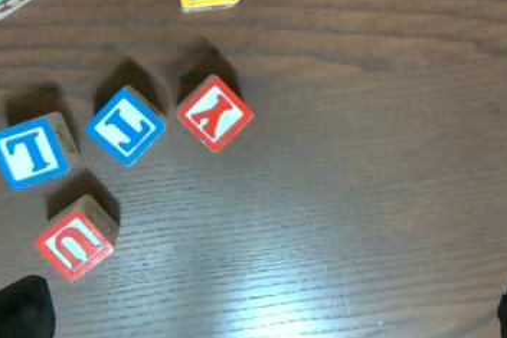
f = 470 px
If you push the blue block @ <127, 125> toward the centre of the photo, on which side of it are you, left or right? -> left
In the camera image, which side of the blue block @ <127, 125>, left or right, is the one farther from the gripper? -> left
